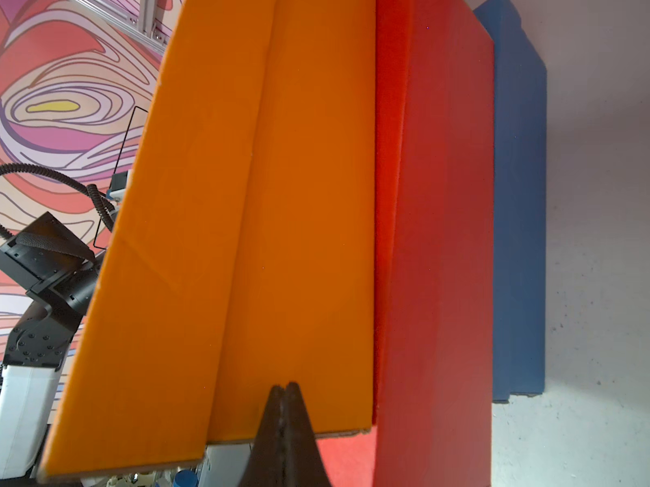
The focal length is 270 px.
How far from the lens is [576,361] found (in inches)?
10.55

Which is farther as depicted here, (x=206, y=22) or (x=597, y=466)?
(x=597, y=466)

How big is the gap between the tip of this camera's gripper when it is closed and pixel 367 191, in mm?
94

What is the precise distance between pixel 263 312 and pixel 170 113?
6.7 centimetres

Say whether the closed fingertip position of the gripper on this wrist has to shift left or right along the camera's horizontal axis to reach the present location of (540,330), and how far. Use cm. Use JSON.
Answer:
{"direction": "right", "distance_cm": 20.6}

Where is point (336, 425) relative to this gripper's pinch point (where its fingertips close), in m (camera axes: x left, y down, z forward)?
(-0.016, 0.016, 0.014)

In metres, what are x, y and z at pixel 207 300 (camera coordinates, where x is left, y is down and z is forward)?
(0.036, 0.016, 0.078)

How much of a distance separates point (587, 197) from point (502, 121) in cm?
12.3

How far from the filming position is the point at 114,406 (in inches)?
2.31

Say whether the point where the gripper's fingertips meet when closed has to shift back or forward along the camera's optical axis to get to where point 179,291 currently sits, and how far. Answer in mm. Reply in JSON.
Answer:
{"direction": "back", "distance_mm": 22}

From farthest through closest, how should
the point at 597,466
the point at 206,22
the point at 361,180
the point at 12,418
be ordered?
the point at 12,418
the point at 597,466
the point at 361,180
the point at 206,22

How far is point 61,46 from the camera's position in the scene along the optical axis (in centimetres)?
56.7

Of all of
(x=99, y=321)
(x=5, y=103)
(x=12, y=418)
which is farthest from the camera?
(x=5, y=103)

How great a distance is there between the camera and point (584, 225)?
29.2 centimetres

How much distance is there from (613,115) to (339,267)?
0.344 m

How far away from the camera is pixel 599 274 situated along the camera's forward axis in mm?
274

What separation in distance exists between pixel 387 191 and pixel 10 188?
32.27 inches

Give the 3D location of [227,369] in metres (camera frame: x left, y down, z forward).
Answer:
(0.031, 0.037, 0.082)

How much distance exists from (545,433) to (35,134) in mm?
978

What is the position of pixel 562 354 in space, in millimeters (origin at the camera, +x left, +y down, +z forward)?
(-209, 92, 275)

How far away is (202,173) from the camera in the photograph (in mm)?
83

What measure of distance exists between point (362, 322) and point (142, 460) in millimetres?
90

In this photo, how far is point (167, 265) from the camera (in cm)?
7.2

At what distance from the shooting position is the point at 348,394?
11.5cm

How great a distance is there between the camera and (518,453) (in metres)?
0.277

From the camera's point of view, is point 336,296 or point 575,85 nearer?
point 336,296

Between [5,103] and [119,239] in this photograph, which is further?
[5,103]
